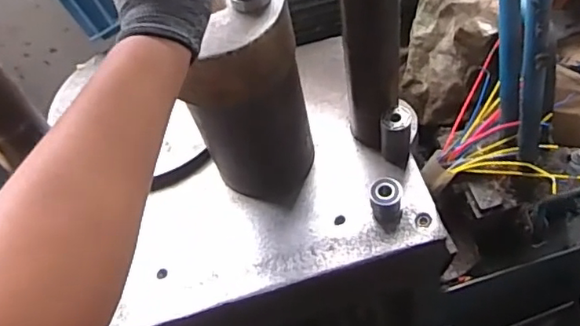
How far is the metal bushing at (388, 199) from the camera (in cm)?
68.2
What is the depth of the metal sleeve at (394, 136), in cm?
70.4
